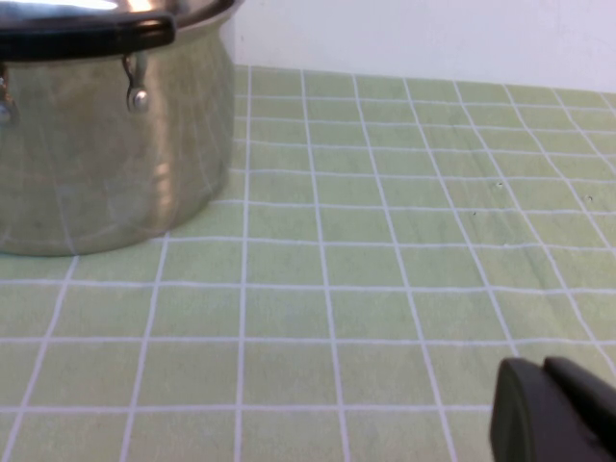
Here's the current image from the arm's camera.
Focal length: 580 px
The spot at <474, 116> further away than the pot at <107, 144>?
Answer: Yes.
